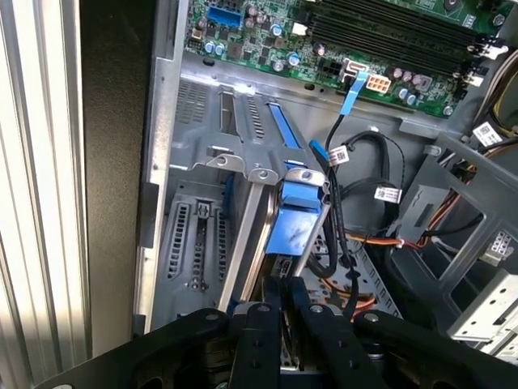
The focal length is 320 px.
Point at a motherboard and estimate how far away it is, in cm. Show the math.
Location: (423, 50)
Opposite edges: (214, 58), (494, 58)
Size in the image = 494 - 214 = 280 px
Physical size ≈ 21.5 cm
Depth = focal length × physical size / size in the image = 320 × 21.5 / 280 = 24.6 cm
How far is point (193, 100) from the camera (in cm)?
20.8
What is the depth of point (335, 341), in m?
0.09
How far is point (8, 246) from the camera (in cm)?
33.0
